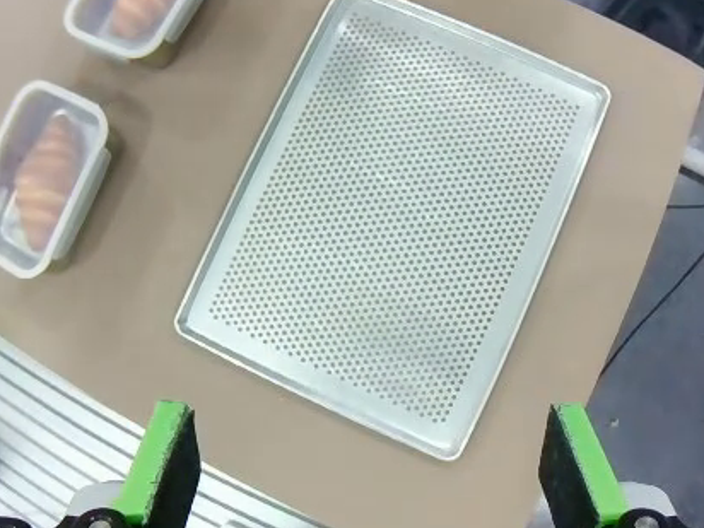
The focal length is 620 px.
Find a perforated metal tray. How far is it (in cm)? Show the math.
Position in the image: (407, 207)
Endpoints: (312, 400), (480, 32)
Span in the image = √((480 − 312)² + (400 − 32)²) = 405 px
True span ≈ 40.9 cm
Depth = focal length × true span / span in the image = 620 × 40.9 / 405 = 62.6 cm
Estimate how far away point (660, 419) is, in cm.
142.6
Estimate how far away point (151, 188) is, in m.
0.622
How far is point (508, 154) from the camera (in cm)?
60.4
